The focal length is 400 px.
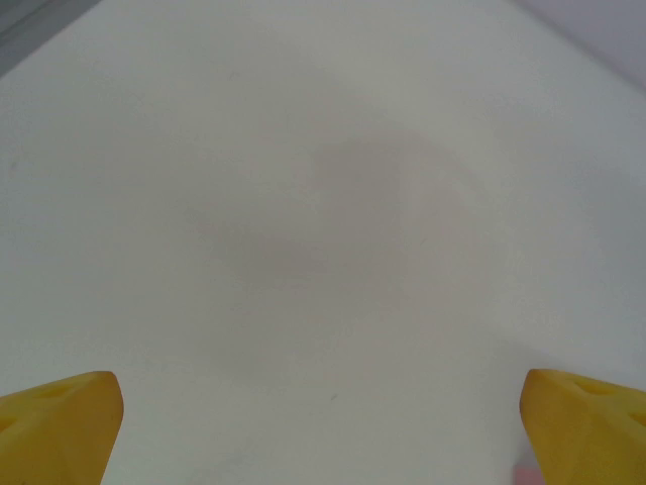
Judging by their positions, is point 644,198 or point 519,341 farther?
point 644,198

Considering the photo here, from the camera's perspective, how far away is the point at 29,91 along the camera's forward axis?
0.828ft

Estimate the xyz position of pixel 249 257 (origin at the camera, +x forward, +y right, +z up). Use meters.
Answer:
(0.255, -0.045, -0.009)

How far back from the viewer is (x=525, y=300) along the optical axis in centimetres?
30.2

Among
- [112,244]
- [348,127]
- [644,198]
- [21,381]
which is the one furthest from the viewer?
[644,198]

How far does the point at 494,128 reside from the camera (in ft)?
1.16

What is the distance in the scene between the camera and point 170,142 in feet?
0.87

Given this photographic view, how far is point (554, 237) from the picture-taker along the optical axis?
330 millimetres

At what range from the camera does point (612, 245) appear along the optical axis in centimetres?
34.6

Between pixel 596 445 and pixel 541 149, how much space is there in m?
0.35

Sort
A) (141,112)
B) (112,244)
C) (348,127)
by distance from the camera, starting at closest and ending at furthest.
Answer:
(112,244) → (141,112) → (348,127)

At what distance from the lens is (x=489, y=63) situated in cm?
38.3

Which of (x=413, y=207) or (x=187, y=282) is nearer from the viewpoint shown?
(x=187, y=282)

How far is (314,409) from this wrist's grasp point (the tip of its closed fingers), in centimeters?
15.6

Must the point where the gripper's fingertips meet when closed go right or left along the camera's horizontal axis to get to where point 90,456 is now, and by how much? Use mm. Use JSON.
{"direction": "left", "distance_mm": 50}

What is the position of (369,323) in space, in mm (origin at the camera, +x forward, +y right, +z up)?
(262, 34, -54)

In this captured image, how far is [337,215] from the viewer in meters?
0.28

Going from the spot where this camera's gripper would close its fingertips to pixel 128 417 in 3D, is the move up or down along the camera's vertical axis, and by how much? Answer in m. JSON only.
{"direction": "down", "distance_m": 0.058}

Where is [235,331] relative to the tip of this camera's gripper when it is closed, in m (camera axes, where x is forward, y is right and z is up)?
(0.144, -0.052, -0.019)

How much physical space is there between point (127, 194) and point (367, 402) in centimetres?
19.8

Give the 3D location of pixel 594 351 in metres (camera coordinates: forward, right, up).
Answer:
(0.303, 0.213, -0.084)

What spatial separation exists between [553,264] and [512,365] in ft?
0.32

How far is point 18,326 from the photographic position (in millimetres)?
208

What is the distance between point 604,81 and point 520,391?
0.36 m

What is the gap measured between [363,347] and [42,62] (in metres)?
0.28

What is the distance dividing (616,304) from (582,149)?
0.15 m
